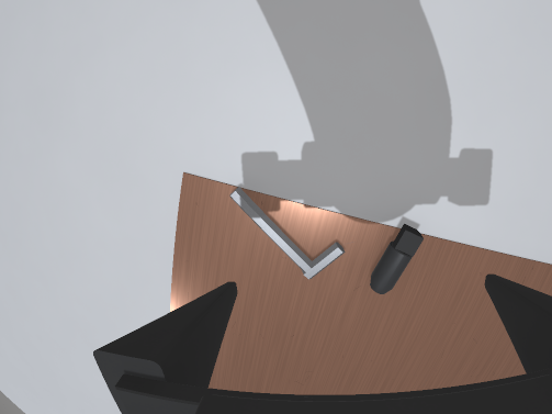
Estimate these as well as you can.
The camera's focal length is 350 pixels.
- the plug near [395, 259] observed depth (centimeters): 19.8
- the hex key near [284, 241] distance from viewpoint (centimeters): 21.6
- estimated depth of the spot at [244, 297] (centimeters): 24.2
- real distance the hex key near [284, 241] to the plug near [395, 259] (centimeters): 6.8
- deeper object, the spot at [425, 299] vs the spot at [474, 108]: spot at [425, 299]
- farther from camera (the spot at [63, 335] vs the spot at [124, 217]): spot at [63, 335]
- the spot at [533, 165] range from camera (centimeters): 18.3
